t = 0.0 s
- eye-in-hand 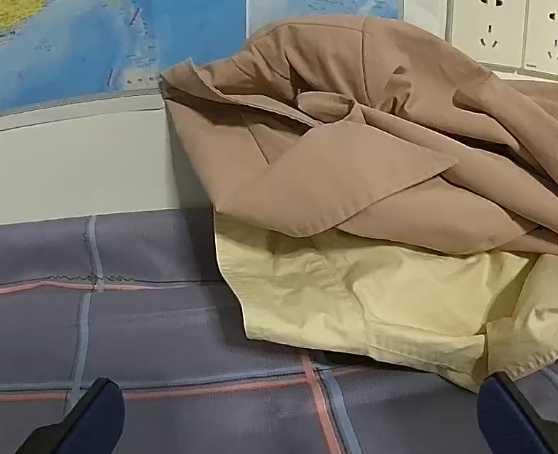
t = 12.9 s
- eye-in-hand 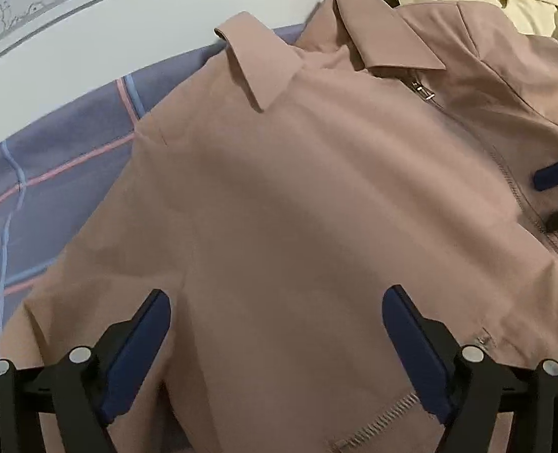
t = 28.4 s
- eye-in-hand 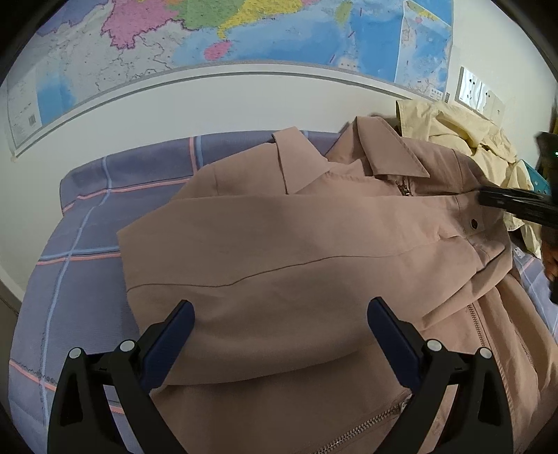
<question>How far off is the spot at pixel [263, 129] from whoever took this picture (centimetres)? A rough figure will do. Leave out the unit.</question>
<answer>30</answer>
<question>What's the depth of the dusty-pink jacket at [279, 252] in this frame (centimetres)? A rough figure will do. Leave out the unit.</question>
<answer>15</answer>
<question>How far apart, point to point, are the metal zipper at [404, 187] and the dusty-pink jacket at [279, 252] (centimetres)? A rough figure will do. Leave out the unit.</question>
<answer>21</answer>
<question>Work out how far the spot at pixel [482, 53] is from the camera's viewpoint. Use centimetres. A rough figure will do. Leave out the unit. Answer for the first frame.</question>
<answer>36</answer>
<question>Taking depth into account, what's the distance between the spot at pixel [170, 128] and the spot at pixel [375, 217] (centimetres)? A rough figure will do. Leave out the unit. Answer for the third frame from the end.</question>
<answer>21</answer>
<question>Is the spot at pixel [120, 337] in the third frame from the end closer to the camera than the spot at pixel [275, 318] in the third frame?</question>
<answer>No.</answer>
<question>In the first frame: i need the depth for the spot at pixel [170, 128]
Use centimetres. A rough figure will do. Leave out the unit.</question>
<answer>37</answer>
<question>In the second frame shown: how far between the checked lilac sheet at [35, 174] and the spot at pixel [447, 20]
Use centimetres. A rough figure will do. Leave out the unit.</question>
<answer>46</answer>
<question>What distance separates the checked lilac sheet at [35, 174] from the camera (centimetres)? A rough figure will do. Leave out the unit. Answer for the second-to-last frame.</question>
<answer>26</answer>
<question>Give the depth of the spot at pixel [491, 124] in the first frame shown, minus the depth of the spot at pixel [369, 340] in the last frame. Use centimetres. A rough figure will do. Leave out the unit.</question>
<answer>16</answer>
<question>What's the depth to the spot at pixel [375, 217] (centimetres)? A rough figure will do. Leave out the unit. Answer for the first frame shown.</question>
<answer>26</answer>
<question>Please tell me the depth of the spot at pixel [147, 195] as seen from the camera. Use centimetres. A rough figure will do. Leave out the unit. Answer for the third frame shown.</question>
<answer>24</answer>
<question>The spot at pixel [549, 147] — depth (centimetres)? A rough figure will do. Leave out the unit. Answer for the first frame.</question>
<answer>25</answer>
